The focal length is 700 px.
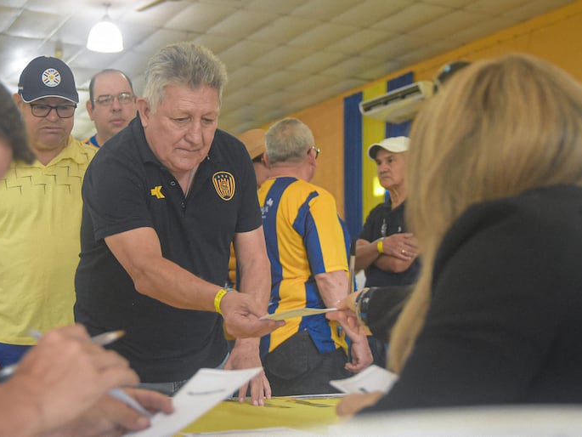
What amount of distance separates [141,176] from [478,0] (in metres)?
5.25

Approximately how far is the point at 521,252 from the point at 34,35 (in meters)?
7.37

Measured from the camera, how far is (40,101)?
2.67 m

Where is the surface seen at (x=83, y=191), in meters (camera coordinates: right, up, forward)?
(-0.64, 0.08, 2.15)

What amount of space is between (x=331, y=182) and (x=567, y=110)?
9.28 m

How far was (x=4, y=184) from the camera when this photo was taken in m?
2.55

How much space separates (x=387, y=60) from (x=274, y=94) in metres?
2.07

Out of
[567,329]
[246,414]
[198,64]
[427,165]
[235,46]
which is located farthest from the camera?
[235,46]

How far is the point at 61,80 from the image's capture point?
2.70 meters

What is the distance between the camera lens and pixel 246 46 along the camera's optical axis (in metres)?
7.82

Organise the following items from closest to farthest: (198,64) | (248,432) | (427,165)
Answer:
(427,165) → (248,432) → (198,64)

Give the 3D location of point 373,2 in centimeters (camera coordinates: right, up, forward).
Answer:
(78, 203, 657)

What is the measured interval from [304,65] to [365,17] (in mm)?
1766

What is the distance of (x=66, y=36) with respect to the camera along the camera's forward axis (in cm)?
742

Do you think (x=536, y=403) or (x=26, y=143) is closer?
(x=536, y=403)

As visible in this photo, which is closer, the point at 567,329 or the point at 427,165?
the point at 567,329

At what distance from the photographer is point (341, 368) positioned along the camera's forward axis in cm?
307

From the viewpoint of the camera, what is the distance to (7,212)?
254cm

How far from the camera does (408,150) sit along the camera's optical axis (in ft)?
3.54

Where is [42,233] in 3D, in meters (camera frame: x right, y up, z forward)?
(-0.91, -0.05, 2.55)

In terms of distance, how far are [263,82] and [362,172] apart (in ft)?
5.89

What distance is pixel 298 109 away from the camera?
429 inches

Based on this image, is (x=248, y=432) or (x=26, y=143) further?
(x=248, y=432)
